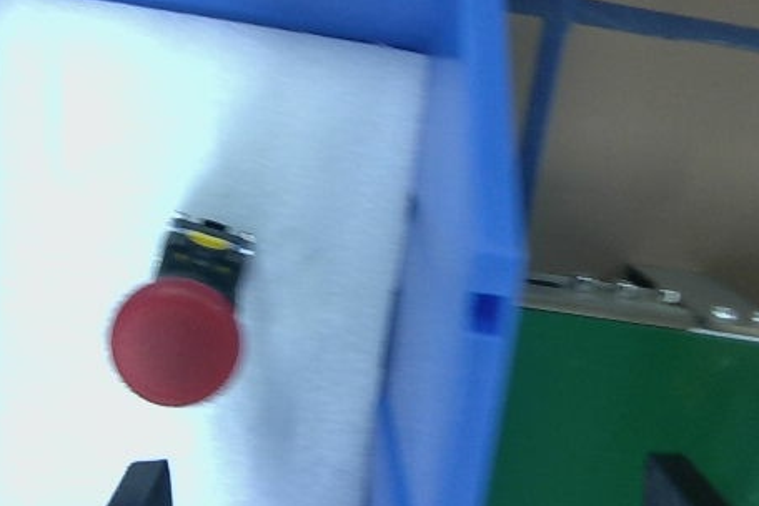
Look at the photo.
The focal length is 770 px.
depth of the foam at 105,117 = 26.2 cm
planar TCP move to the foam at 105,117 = 9.2 cm left, 7.4 cm up
